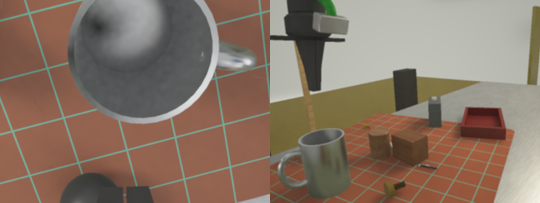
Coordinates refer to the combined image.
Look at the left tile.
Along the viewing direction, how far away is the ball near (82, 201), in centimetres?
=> About 24.4 centimetres from the camera.
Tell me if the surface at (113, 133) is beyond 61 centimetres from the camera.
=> Nope.
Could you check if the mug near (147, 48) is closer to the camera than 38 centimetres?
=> Yep.
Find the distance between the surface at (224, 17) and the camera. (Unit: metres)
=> Approximately 0.254 metres.
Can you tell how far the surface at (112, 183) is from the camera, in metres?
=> Maybe 0.263 metres.
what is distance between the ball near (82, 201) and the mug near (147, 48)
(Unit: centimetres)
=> About 11.8 centimetres apart.
